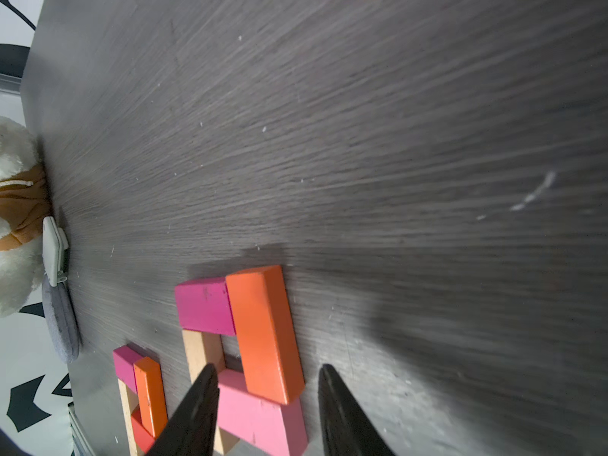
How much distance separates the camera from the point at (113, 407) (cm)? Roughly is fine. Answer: 34 centimeters.
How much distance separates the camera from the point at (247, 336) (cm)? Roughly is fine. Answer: 13 centimeters.
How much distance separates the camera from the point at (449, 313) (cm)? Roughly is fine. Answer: 9 centimeters.
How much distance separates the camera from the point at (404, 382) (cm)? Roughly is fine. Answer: 10 centimeters.
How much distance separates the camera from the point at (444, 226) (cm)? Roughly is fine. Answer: 9 centimeters.
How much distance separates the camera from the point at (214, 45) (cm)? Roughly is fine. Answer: 14 centimeters.
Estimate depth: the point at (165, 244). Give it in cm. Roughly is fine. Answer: 19 centimeters.
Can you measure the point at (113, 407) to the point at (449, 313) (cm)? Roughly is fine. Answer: 46 centimeters.
